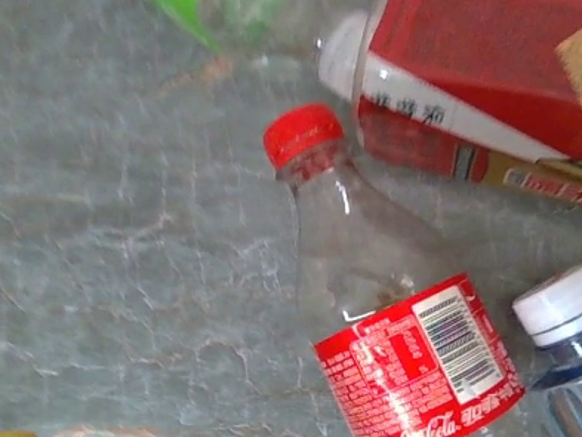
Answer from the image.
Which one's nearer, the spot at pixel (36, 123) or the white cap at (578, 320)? the white cap at (578, 320)
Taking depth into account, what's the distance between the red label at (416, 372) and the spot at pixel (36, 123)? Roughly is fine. 22 cm
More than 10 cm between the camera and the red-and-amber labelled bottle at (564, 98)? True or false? true
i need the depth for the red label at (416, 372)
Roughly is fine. 17 cm
